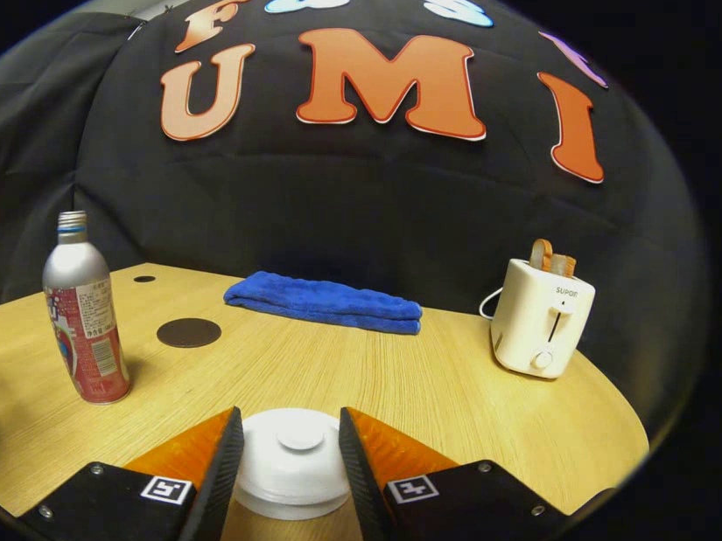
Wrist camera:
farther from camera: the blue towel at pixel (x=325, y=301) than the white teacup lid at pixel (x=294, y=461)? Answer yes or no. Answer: Yes
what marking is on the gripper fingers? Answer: black and white square tags
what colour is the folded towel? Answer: blue
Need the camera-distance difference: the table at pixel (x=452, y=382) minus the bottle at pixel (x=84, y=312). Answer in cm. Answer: 20.2 centimeters
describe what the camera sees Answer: A gripper is at a round white object on a wooden table, with a bottle, a folded cloth and a toaster holding bread further back, in front of a dark backdrop with big cut-out letters.
